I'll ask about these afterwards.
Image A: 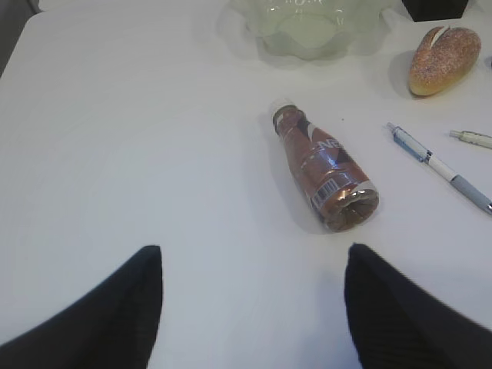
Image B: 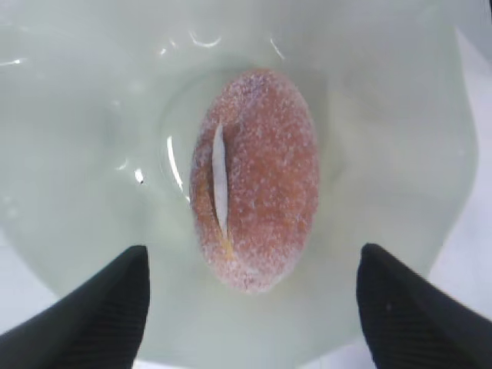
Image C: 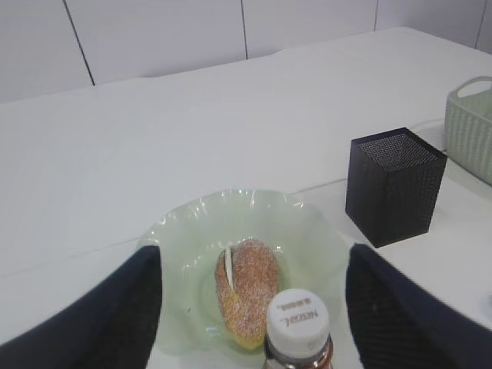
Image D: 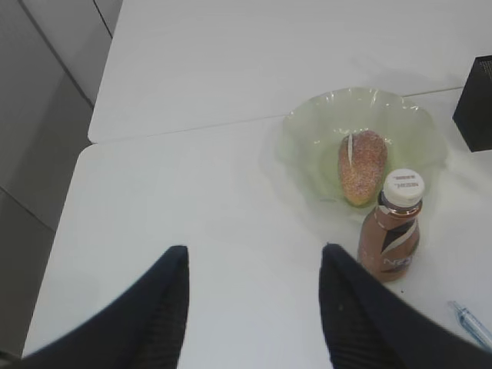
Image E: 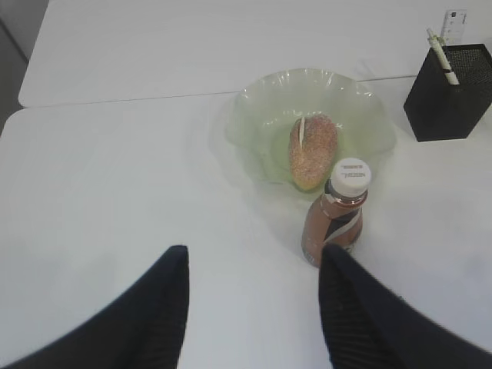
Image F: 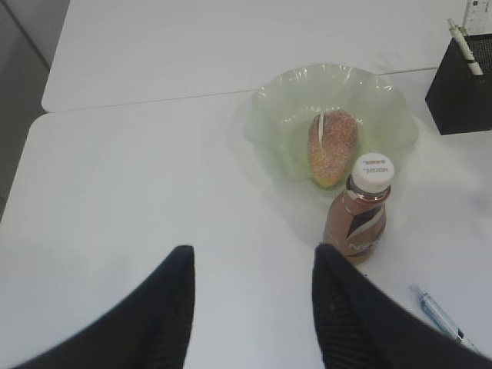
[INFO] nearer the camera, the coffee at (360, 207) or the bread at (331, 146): coffee
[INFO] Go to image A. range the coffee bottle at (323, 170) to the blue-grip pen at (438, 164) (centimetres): 14.2
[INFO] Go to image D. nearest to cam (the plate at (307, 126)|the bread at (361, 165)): bread
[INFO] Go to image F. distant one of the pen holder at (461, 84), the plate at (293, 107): plate
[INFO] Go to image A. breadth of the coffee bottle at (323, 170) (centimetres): 5.7
